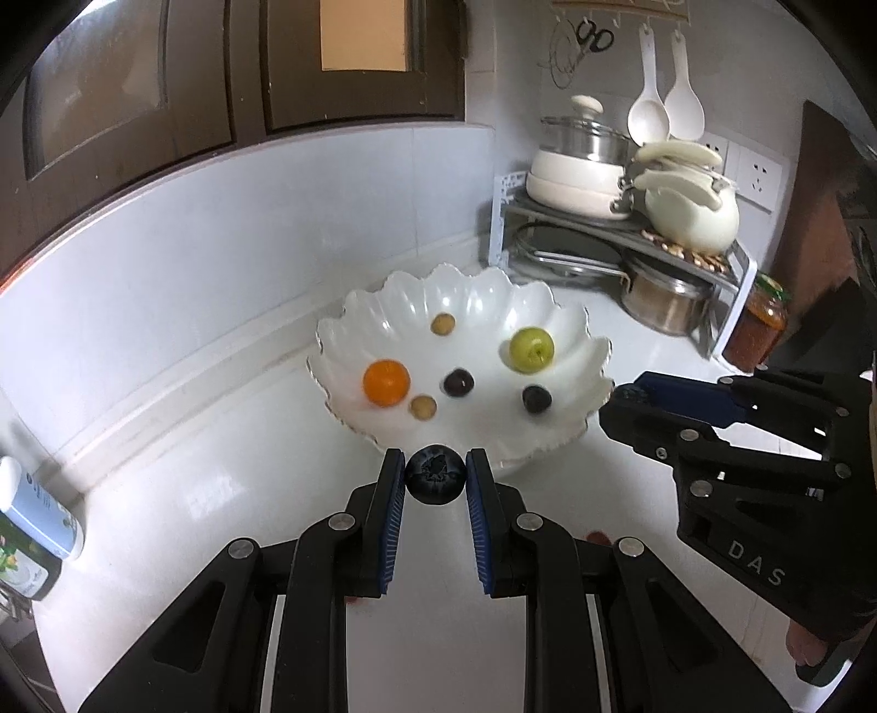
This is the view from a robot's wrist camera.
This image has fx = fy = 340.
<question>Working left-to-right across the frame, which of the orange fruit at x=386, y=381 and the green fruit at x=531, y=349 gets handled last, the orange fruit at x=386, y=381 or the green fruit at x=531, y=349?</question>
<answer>The green fruit.</answer>
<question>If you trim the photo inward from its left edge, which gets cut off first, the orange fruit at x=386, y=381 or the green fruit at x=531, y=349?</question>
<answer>The orange fruit.</answer>
